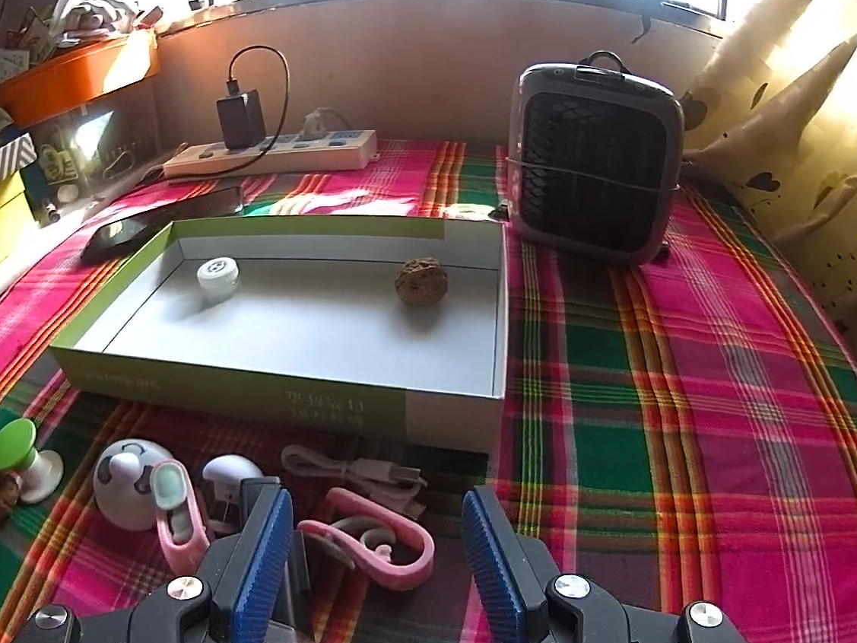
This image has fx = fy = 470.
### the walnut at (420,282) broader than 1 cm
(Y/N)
Y

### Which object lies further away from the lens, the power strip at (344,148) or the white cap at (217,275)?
I'd go with the power strip.

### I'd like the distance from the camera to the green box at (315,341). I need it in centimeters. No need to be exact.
The camera is 26 cm from the green box at (315,341).

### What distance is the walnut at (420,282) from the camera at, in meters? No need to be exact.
I'd say 0.25 m.

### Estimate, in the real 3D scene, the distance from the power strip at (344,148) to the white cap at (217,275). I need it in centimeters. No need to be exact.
Roughly 24 cm in a straight line.

